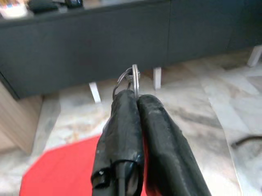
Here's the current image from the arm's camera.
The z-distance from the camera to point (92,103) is 106.6 centimeters.
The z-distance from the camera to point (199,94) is 102.9 centimeters.
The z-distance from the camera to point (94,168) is 6.2 centimeters.
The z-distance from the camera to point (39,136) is 89.9 centimeters.
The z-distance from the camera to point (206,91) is 105.0 centimeters.
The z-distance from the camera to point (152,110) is 7.0 centimeters.
